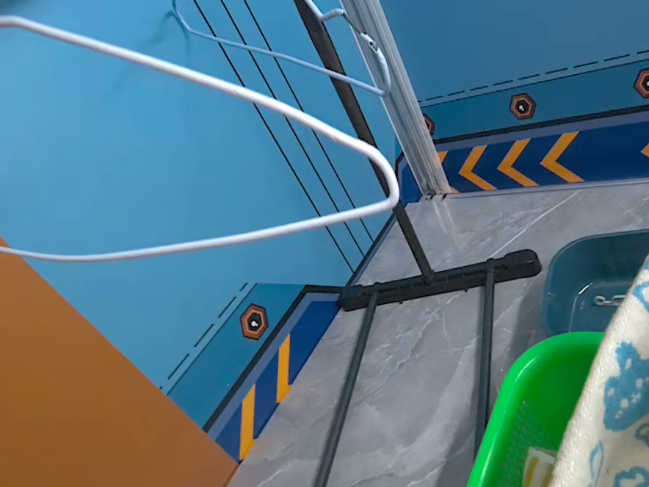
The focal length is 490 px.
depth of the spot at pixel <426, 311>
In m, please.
0.695 m
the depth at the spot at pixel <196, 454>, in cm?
62.5 cm
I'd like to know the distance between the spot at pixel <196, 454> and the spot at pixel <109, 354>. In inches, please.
6.2 in
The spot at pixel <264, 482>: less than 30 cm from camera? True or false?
false
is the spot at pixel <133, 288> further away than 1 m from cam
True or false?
false
